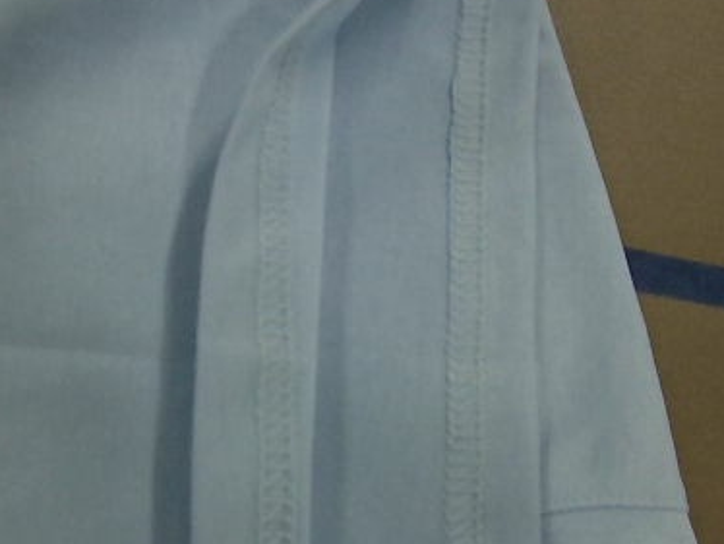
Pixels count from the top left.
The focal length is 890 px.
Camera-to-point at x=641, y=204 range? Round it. 8 inches
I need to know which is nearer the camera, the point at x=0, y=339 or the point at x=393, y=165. The point at x=0, y=339
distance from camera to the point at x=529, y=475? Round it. 7 inches
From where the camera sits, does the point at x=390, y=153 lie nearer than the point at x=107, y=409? Nope
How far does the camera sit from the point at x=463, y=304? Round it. 8 inches
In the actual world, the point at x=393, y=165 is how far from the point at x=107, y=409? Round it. 3 inches
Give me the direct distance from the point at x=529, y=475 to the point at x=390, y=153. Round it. 3 inches
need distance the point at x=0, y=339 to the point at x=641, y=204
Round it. 6 inches
